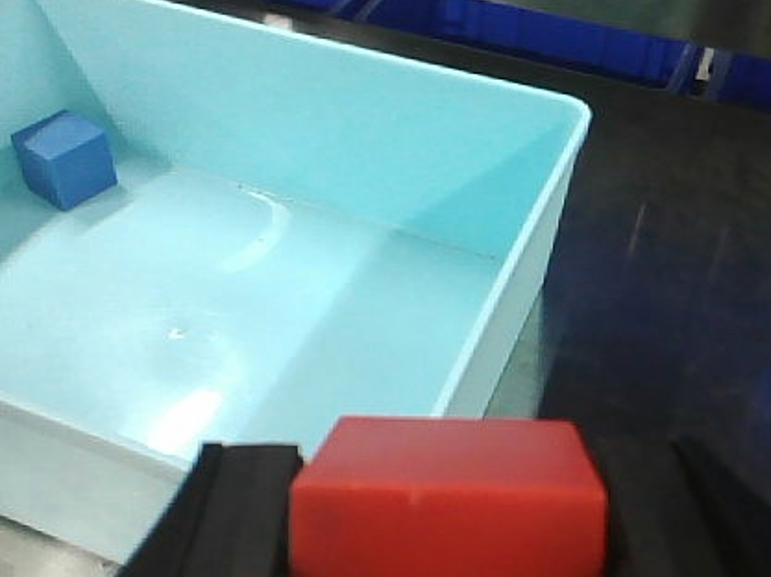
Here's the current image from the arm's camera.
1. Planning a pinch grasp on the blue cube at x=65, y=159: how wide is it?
5.1 cm
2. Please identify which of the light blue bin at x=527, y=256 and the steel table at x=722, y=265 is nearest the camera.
the light blue bin
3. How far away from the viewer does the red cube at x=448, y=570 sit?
9.7 cm
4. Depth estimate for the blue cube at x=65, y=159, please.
47.7 cm
